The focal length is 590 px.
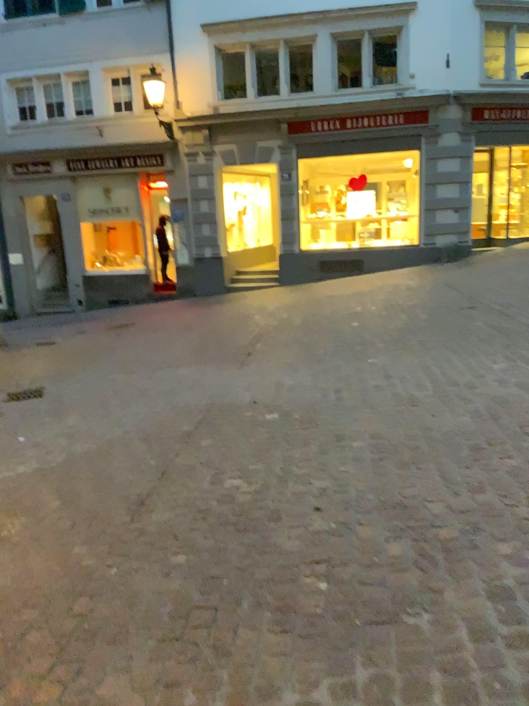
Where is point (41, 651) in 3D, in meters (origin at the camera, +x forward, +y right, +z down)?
(2.07, -0.78, 1.07)

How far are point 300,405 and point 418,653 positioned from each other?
2839 millimetres

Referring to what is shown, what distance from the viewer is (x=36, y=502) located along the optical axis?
3.44 meters

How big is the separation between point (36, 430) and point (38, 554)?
7.31 ft

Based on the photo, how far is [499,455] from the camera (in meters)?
3.05

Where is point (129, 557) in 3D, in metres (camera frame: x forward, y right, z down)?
(2.63, -0.60, 0.95)

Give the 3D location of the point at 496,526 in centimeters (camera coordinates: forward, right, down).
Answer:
(237, 94, 73)

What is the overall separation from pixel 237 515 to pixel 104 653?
0.98 meters

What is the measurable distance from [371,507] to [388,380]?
7.16 feet

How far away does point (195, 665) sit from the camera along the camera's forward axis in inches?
73.6

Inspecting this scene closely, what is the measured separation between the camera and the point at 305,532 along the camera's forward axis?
2.57 meters

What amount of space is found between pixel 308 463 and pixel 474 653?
5.59 feet

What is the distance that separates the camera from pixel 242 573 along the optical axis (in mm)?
2340

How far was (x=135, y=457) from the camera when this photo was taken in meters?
3.93

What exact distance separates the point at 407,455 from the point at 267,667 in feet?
5.52

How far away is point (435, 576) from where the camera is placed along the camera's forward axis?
2096 millimetres

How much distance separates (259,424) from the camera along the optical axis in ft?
13.9

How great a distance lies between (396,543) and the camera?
2.36 m
